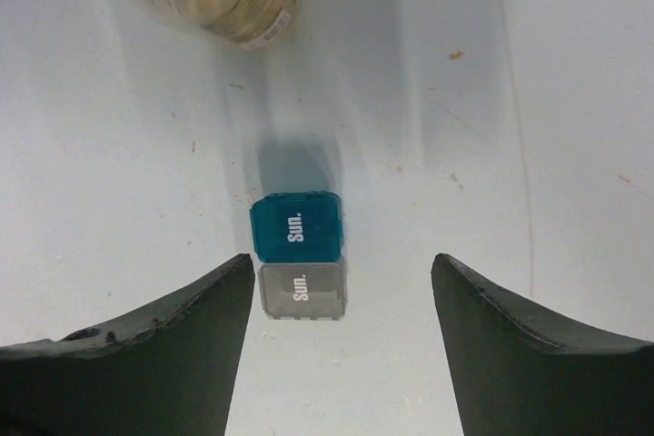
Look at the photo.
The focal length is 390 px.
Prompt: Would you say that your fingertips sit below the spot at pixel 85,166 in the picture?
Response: Yes.

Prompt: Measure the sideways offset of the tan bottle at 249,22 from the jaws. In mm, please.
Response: About 34 millimetres left.

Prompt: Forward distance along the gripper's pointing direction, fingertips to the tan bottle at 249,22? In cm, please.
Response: Still 6.2 centimetres.

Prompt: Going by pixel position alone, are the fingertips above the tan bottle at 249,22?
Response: No.

